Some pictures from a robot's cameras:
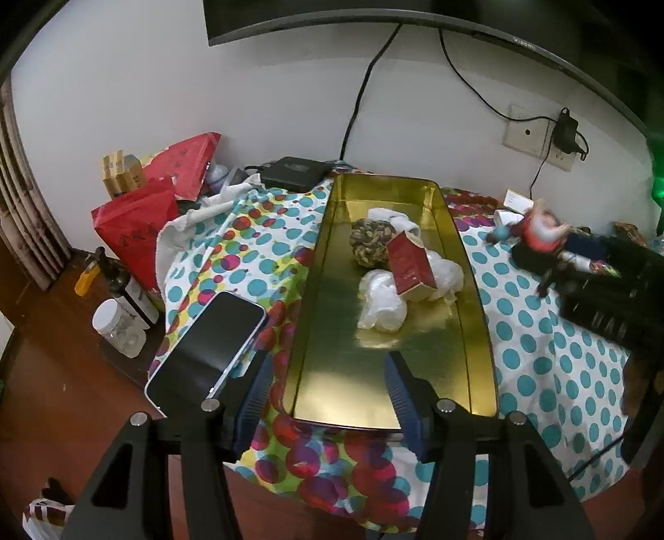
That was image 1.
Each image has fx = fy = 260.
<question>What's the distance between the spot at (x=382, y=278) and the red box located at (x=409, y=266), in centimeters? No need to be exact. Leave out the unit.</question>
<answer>3</answer>
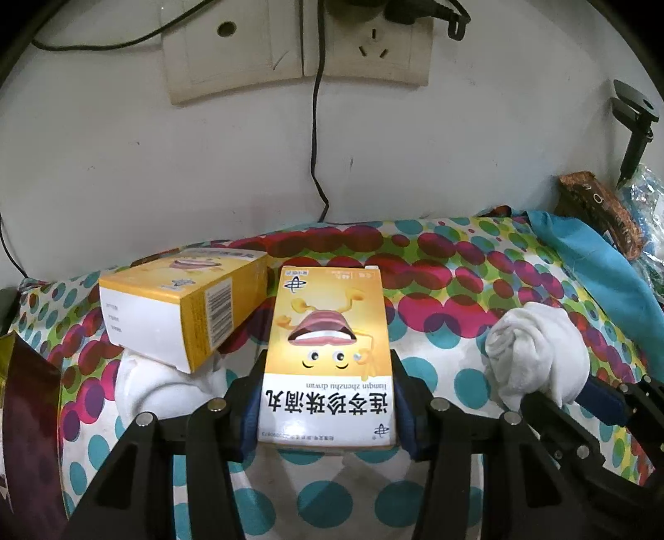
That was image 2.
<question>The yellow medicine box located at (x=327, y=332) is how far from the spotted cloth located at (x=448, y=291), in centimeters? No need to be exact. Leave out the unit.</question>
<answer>10</answer>
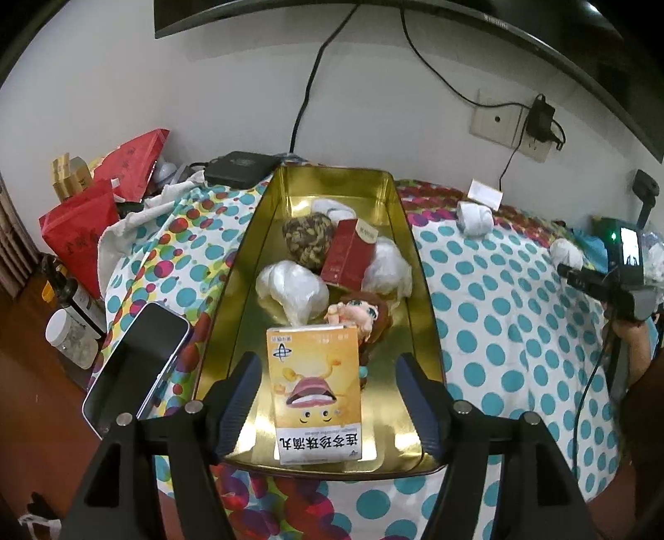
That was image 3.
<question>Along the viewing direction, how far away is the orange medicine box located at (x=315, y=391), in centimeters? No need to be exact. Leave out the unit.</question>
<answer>13</answer>
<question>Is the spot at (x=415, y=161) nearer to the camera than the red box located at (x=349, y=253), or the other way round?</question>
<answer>red box located at (x=349, y=253)</answer>
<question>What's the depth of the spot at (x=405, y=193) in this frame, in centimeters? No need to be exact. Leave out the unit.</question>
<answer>40</answer>
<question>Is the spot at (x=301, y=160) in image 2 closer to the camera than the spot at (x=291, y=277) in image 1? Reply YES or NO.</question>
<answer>YES</answer>
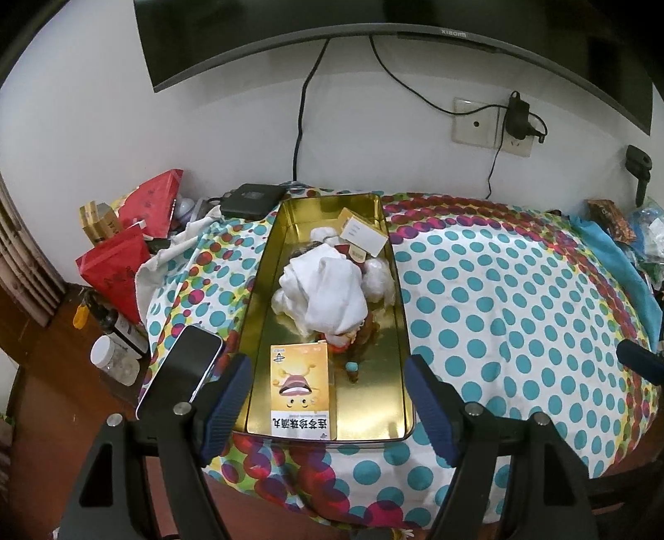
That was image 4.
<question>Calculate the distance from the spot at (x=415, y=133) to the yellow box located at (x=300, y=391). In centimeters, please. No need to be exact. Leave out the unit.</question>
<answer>45</answer>
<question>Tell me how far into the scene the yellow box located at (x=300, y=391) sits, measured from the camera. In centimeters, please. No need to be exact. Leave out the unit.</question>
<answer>19</answer>
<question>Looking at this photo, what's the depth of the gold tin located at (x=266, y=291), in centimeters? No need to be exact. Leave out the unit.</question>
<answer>31</answer>
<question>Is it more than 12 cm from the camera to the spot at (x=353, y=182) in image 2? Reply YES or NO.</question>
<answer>YES</answer>
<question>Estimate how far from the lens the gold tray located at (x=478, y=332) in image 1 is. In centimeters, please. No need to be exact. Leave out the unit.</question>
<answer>19</answer>
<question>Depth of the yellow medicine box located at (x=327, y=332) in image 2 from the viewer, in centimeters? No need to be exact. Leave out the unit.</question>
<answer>10</answer>
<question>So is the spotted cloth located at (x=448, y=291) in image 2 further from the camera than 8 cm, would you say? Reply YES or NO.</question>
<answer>YES</answer>
